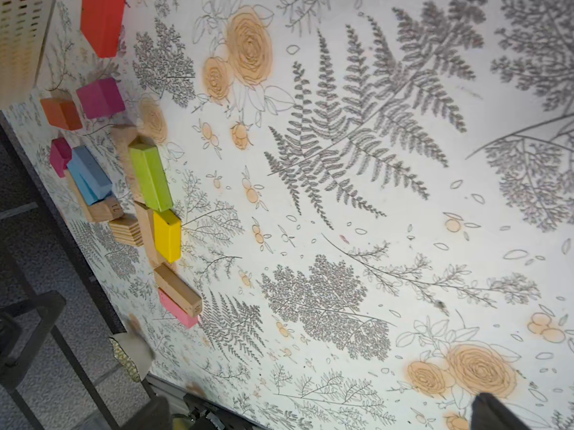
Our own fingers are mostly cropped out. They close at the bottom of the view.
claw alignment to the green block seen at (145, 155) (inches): 7 to the left, 0 up
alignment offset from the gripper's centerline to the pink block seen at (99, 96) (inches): 8 to the left, 2 up
